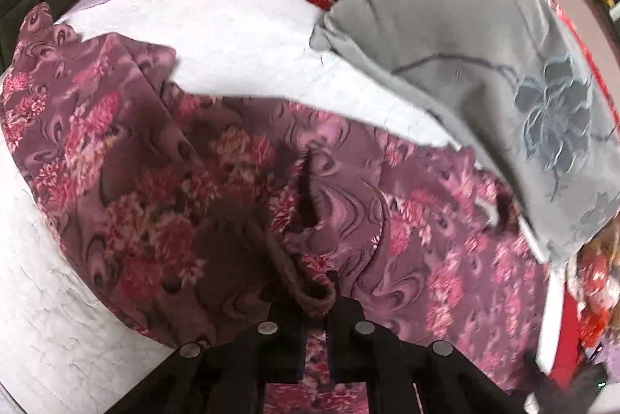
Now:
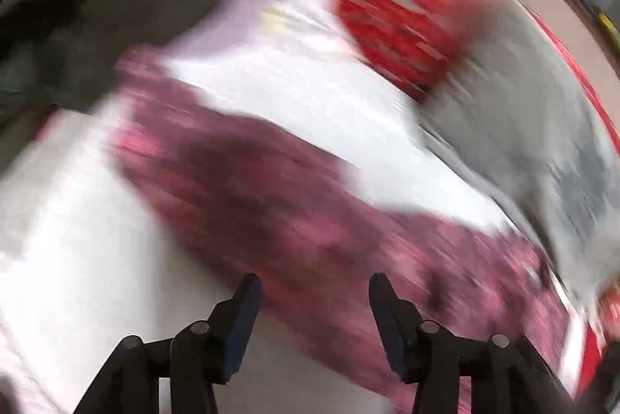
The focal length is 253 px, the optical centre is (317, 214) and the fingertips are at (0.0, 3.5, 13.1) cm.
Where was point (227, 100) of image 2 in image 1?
[100, 31]
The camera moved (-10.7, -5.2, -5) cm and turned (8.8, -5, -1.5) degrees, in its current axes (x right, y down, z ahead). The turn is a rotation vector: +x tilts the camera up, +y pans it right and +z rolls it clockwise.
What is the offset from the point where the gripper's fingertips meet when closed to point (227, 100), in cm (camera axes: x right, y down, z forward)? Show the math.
Match in image 1: (100, 31)
Lens distortion: too large to triangulate
Depth by eye ≈ 21.1 cm
Right of the camera ≈ -8.5 cm
Down from the camera ≈ -10.8 cm
From the fingertips = (right, down, depth) − fingertips = (-8.5, -10.8, 21.1) − (0.0, 3.5, 13.1) = (-8.5, -14.3, 8.0) cm
Between the fingers? no
